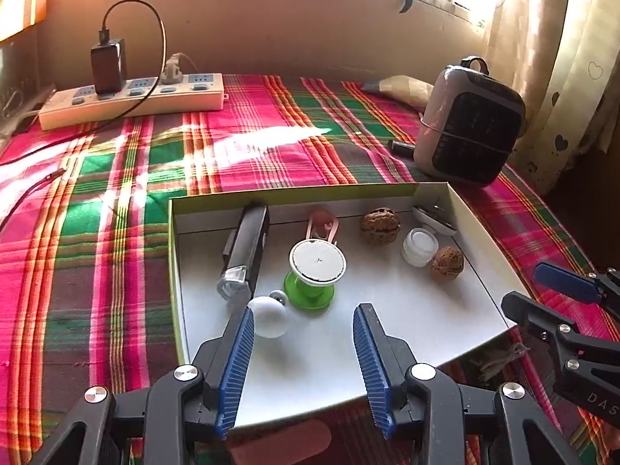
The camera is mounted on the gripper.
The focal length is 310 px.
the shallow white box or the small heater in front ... shallow white box
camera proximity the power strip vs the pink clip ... pink clip
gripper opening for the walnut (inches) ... 1.2
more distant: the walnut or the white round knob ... walnut
